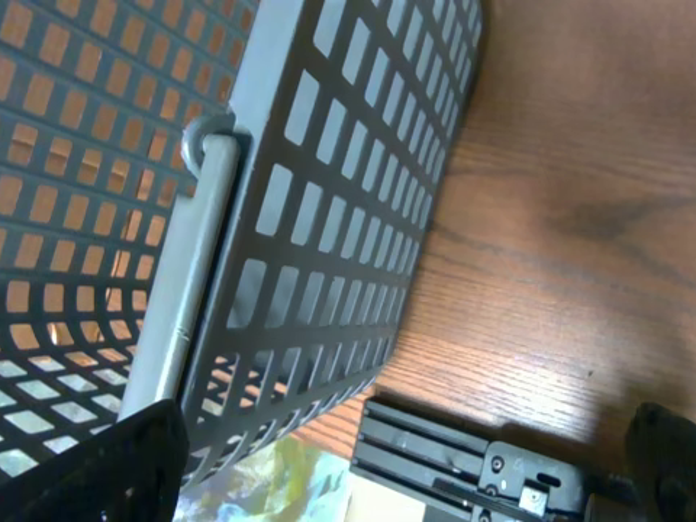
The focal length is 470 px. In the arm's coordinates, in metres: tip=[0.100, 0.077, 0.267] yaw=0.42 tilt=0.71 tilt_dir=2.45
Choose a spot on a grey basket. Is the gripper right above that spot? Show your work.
Grey basket: pixel (61, 180)
Where the gripper would land: (535, 366)
Offset right in the picture: about -0.259 m
Offset up in the picture: about 0.114 m
Picture right, in the arm's axes = (cos(yaw), sin(yaw)) = (cos(0.42), sin(0.42)) = (0.913, 0.408)
Picture up, in the arm's axes = (-sin(yaw), cos(yaw)) = (-0.408, 0.913)
Move = offset right * picture right + offset up * picture up = -0.259 * (0.913, 0.408) + 0.114 * (-0.408, 0.913) = (-0.283, -0.002) m
New position = tip + move = (0.100, 0.077) + (-0.283, -0.002) = (-0.183, 0.075) m
Distance to move = sqrt((-0.283)^2 + (-0.002)^2) = 0.283 m
Lined up (within 0.02 m)? 0.283 >= 0.02, so no
